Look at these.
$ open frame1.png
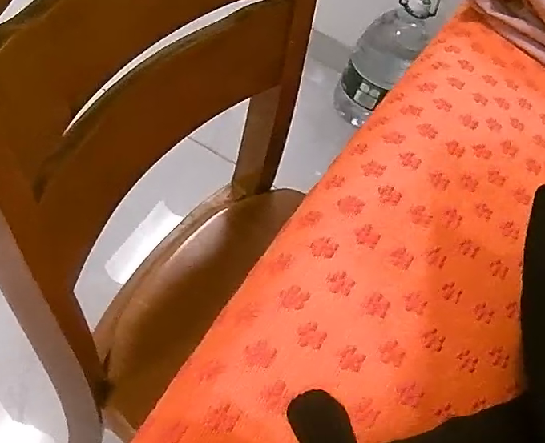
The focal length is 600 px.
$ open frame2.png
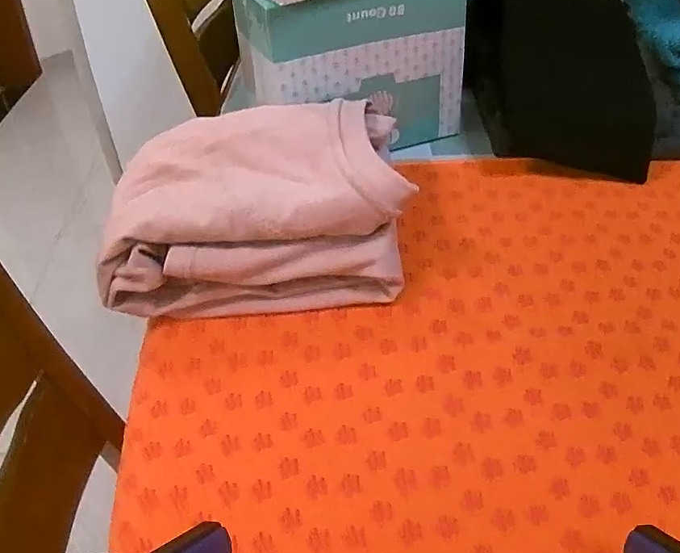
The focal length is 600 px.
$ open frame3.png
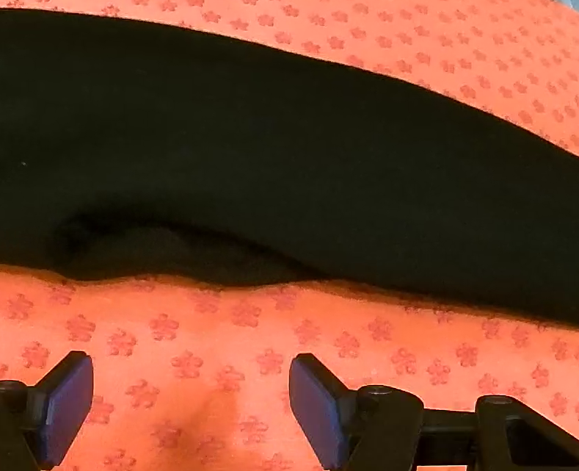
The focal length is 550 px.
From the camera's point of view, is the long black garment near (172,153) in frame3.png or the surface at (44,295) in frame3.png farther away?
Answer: long black garment near (172,153) in frame3.png
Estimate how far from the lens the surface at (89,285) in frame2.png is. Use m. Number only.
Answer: 1.628
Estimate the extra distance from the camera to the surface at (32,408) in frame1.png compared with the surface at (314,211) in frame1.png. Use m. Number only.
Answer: 0.640
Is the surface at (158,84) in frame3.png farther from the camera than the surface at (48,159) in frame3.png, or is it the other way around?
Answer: surface at (158,84) in frame3.png
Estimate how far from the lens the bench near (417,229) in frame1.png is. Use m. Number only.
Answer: 0.274
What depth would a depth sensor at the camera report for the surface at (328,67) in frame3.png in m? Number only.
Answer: 0.290
